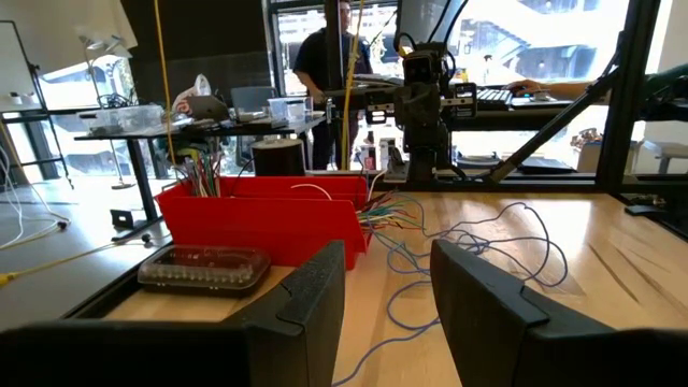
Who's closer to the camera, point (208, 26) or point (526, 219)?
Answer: point (526, 219)
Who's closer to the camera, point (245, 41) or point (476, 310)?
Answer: point (476, 310)
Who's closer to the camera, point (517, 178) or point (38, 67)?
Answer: point (517, 178)
